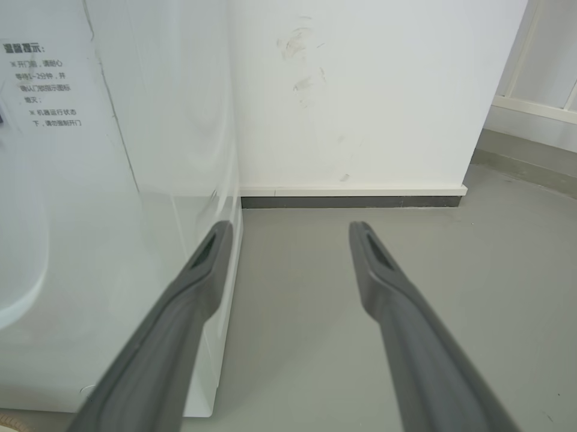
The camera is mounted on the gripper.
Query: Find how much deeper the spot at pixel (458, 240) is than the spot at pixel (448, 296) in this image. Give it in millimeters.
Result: 162
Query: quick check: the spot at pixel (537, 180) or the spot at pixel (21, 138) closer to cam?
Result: spot at pixel (21, 138)
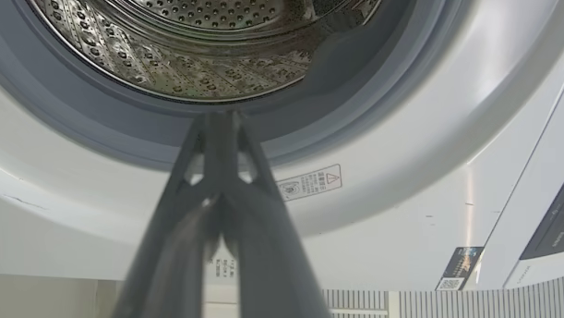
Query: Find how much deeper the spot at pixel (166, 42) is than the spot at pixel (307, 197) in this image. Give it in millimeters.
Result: 291
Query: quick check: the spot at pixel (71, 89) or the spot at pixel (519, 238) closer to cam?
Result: spot at pixel (71, 89)
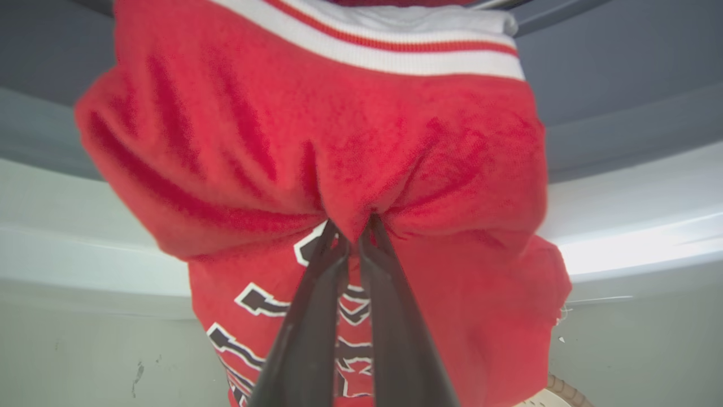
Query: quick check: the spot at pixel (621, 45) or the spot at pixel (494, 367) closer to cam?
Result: spot at pixel (621, 45)
